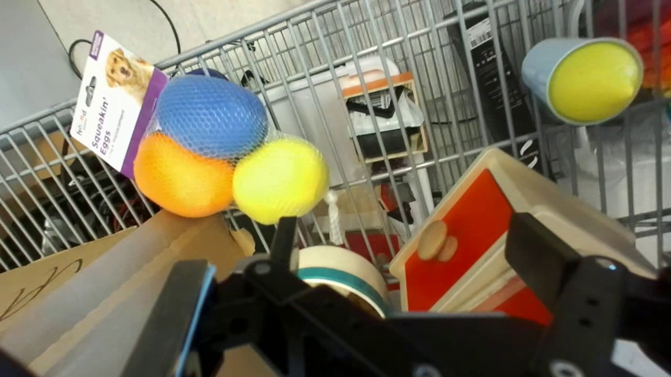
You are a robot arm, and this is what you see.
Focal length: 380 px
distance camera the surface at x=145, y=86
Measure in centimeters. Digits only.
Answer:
31.1
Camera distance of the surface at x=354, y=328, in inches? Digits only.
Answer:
3.3
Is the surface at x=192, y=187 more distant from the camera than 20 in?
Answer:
No
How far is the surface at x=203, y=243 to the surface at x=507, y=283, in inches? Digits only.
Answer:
10.2
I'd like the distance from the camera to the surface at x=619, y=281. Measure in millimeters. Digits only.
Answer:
105
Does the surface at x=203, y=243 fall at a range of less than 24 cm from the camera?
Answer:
No
